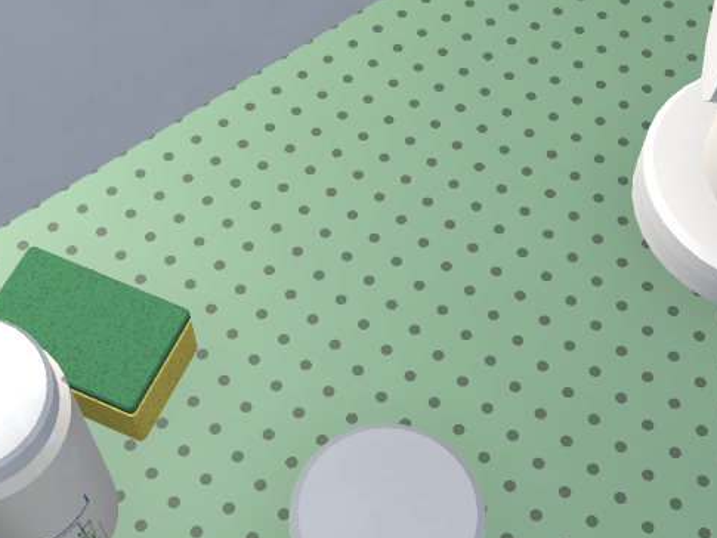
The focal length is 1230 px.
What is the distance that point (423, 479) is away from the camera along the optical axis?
0.53m

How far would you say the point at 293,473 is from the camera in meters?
0.57

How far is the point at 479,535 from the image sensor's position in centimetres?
51.9

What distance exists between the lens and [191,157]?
0.66 metres

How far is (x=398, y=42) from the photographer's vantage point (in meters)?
0.70

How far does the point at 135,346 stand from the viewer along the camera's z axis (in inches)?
21.96

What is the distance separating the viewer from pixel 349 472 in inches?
20.92

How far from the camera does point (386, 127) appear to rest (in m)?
0.67

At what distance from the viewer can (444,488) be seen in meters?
0.53
